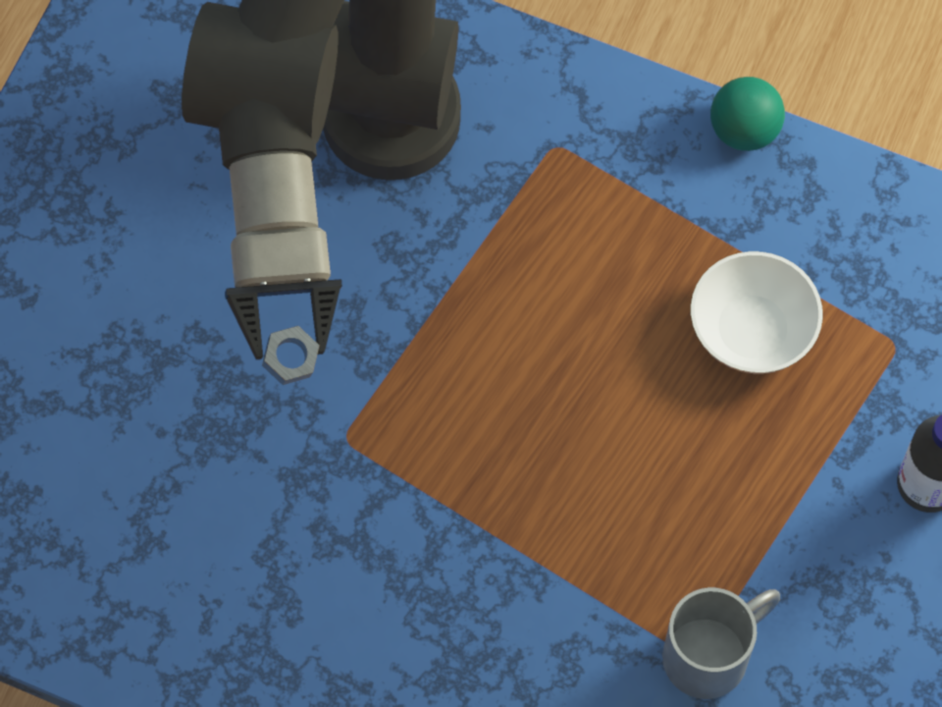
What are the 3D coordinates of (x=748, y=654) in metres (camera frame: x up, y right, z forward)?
(-0.244, 0.225, 2.423)

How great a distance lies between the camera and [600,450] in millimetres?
2575

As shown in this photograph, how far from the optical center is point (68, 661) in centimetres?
249.6

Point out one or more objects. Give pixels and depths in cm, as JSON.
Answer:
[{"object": "bowl", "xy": [757, 312], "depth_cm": 262.3}, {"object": "nut", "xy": [297, 339], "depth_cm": 229.1}]

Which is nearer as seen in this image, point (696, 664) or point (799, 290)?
point (696, 664)

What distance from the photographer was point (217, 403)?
258.8 cm

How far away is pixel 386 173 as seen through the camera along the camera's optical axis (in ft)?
8.716

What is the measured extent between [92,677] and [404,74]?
575 mm

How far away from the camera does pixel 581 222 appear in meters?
2.659

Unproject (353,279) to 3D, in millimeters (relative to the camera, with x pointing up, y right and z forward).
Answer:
(65, -104, 2635)

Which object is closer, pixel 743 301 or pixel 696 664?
pixel 696 664

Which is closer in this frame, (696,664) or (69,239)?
(696,664)

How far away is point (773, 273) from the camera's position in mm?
2619

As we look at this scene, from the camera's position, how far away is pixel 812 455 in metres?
2.576

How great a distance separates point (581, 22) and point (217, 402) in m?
1.062

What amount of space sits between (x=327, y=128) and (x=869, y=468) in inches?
22.29

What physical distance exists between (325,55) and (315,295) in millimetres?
185

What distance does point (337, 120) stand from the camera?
8.717 ft
